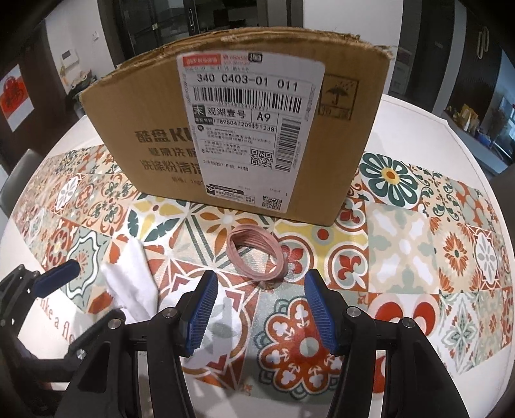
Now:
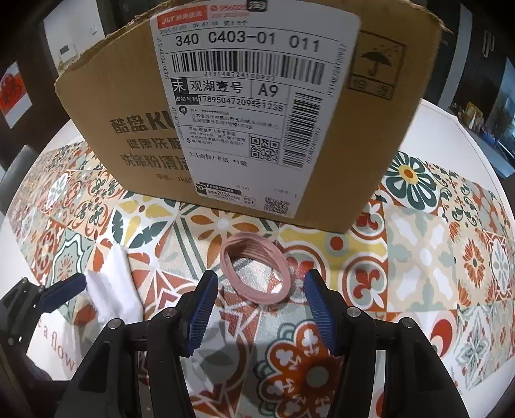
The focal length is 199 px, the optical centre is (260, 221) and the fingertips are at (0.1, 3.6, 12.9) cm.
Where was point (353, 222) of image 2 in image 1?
[337, 217]
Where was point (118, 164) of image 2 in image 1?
[136, 168]
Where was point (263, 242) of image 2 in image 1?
[262, 232]
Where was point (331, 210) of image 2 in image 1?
[315, 206]
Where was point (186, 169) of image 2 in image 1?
[199, 173]
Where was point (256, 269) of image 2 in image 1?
[256, 256]
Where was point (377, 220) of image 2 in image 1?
[358, 215]
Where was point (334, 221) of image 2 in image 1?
[318, 215]
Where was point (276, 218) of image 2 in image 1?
[272, 214]
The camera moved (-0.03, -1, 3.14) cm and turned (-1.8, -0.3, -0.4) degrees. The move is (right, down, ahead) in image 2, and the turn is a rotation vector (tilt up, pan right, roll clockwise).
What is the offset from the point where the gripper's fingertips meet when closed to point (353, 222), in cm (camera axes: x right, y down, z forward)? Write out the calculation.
Same point in image 1: (337, 217)
Lens distortion: too large to triangulate
Depth ≈ 12.6 cm
Right of the camera ≈ 6.4 cm
Down from the camera ≈ 0.1 cm
From the fingertips = (right, down, depth) − fingertips = (6.4, 0.1, 12.6) − (0.1, 3.6, 12.9) = (6.3, -3.5, -0.3) cm
Would closing now pinch that exact spot? no
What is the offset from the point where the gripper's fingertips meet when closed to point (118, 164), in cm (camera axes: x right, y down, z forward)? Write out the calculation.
Same point in image 1: (136, 168)
Lens distortion: too large to triangulate
Depth ≈ 13.2 cm
Right of the camera ≈ -12.1 cm
Down from the camera ≈ -4.9 cm
From the fingertips = (right, down, depth) − fingertips = (-12.1, -4.9, 13.2) − (0.1, 3.6, 12.9) = (-12.2, -8.5, 0.3) cm
Would closing now pinch that exact spot? no
